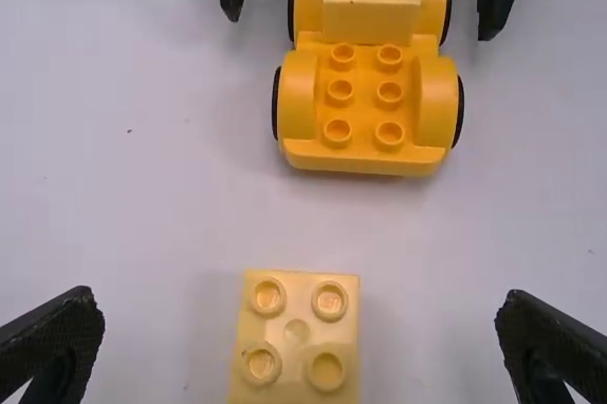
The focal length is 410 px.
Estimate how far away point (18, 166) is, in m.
0.159
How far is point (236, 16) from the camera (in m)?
0.162
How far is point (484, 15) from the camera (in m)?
0.150
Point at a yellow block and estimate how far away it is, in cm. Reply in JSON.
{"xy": [297, 353], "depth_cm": 10.2}
